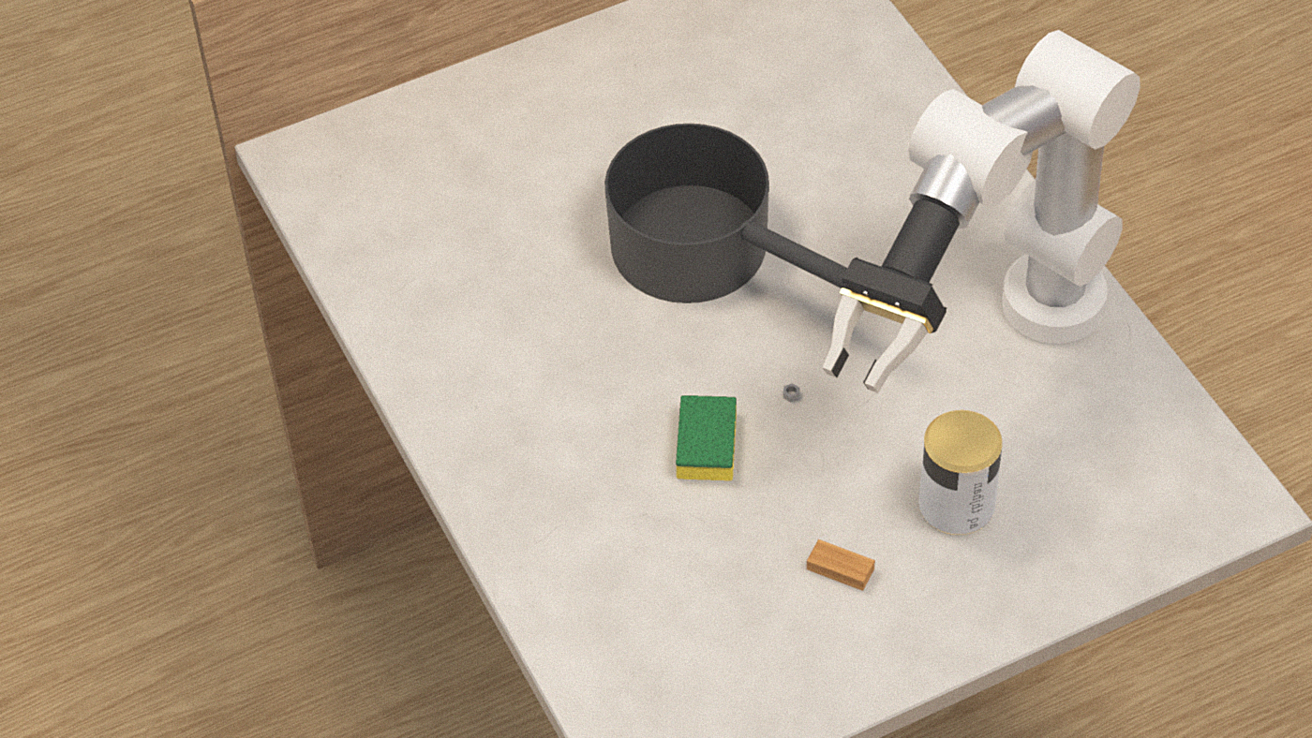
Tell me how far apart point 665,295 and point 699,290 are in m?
0.037

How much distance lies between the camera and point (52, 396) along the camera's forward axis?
3837 mm

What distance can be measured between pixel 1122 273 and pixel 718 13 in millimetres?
1038

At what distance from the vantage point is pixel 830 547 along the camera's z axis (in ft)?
8.632

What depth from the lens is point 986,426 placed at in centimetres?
259.9

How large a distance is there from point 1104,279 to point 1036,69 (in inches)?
13.22

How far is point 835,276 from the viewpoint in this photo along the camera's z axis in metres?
2.716

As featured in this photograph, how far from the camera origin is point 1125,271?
3924 millimetres

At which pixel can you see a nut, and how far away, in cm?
(791,389), 276.9 cm

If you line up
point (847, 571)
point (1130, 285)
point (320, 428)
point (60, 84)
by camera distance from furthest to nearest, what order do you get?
point (60, 84) > point (1130, 285) > point (320, 428) > point (847, 571)

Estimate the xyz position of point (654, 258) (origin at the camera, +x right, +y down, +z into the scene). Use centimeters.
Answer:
(-0.1, -11.2, 280.2)

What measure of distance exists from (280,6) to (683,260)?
51.3 centimetres

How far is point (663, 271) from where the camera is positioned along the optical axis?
2.812 meters

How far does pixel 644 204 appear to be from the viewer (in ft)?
9.615

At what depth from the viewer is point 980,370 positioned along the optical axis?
9.128 feet

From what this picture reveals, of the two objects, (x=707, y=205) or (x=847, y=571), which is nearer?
(x=847, y=571)

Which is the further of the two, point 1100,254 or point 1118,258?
point 1118,258

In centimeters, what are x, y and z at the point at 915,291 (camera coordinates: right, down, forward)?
(23.7, -7.1, 250.5)

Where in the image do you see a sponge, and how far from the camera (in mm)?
(706, 437), 2704 mm
